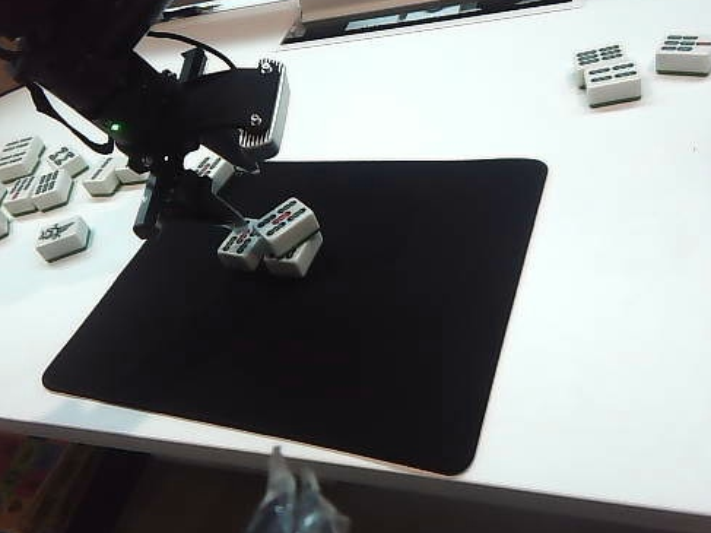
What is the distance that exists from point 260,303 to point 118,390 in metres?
0.126

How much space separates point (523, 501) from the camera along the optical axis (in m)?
0.383

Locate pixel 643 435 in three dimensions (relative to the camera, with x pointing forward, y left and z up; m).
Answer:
(0.377, -0.160, -0.094)

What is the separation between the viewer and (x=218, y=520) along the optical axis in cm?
134.5

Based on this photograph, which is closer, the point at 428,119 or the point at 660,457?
the point at 660,457

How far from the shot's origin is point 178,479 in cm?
143.8

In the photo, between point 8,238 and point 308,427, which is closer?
point 308,427

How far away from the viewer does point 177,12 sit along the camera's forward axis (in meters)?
1.050

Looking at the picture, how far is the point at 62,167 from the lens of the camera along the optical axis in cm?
76.6

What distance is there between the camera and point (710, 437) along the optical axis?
36.6 centimetres

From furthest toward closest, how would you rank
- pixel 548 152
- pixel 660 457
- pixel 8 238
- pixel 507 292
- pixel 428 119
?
pixel 8 238 → pixel 428 119 → pixel 548 152 → pixel 507 292 → pixel 660 457

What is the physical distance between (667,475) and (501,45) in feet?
1.630

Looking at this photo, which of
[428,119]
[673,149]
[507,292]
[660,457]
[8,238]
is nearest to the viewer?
[660,457]

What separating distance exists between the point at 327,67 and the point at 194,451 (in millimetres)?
495

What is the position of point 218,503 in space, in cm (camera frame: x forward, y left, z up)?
(137.1, 27.7, -47.6)

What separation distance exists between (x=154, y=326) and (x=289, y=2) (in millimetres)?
613

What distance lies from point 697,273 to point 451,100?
313 millimetres

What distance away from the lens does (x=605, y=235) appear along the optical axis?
48.3cm

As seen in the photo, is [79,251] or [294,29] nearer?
[79,251]

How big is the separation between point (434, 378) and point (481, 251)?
116mm

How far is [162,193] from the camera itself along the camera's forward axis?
0.469 meters

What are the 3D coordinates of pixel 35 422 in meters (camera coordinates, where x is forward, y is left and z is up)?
(0.527, 0.249, -0.121)

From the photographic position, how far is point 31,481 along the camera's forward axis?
1284 mm
